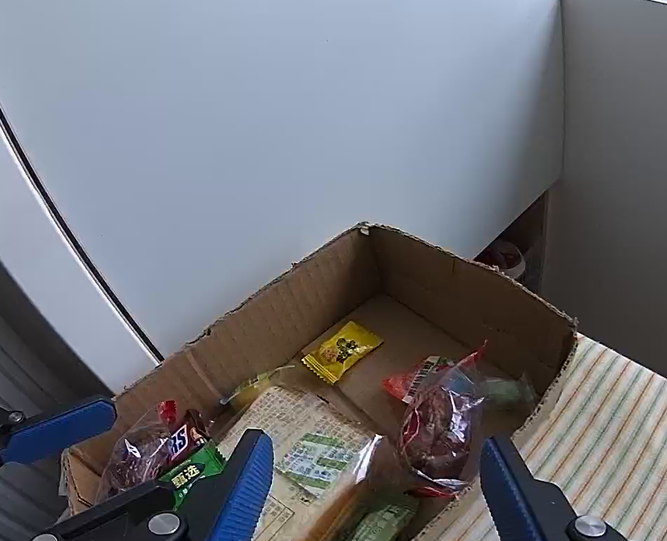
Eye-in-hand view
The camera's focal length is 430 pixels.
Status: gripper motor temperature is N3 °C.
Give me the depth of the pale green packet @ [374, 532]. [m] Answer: 0.171 m
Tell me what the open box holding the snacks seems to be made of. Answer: It seems to be made of brown corrugated cardboard.
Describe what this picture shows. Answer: An open cardboard box holding several wrapped snacks sits beside a striped cloth and a pale panel, with dark and blue gripper fingers in the foreground.
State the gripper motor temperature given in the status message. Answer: The gripper motor temperature is N3 °C.
